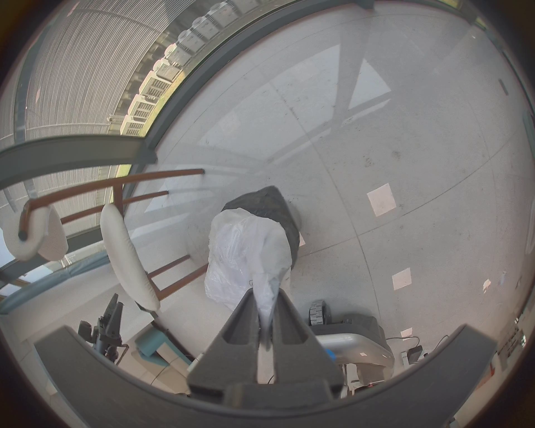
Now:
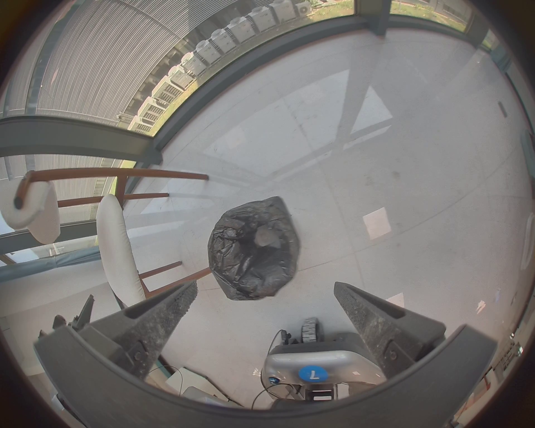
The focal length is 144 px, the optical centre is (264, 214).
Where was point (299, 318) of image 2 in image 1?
[307, 301]
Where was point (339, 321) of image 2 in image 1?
[346, 303]
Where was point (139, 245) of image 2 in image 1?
[146, 243]
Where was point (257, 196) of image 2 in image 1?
[255, 185]
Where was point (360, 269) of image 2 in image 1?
[363, 251]
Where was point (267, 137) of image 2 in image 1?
[259, 123]
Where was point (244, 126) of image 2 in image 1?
[234, 114]
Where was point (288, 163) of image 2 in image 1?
[283, 148]
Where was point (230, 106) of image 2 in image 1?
[217, 95]
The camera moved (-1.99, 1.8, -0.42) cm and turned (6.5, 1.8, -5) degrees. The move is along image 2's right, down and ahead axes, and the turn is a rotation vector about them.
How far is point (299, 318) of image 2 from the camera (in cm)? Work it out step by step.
Same point in image 1: (307, 301)
Lens distortion: too large to triangulate
Depth ≈ 57.8 cm
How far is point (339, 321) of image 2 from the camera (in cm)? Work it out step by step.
Same point in image 1: (346, 303)
Lens distortion: too large to triangulate
Depth ≈ 51.5 cm
